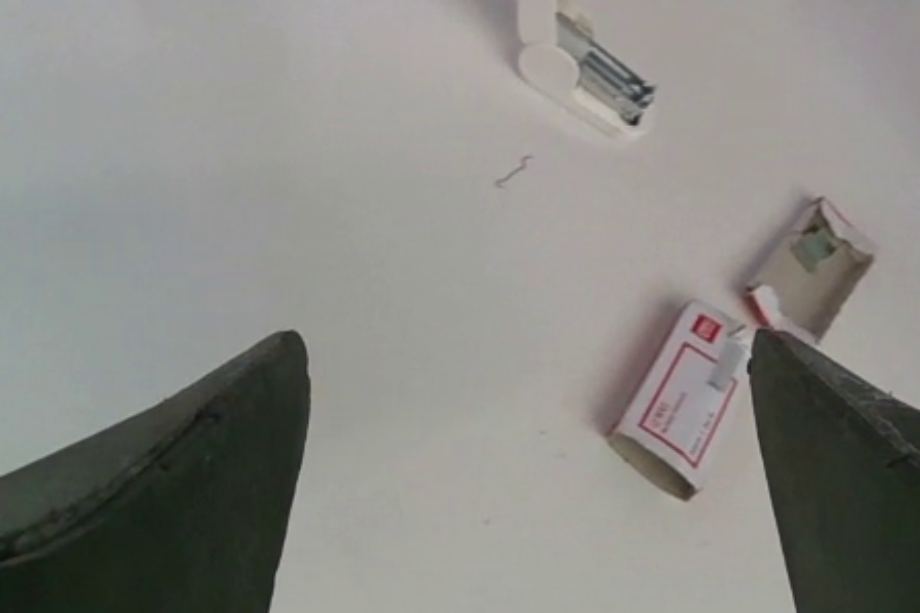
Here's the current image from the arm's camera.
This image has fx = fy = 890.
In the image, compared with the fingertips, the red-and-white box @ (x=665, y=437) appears lower.
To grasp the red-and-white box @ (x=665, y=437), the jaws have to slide right.
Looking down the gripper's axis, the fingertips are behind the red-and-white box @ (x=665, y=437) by 6.6 centimetres.
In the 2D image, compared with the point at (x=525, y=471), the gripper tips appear higher.
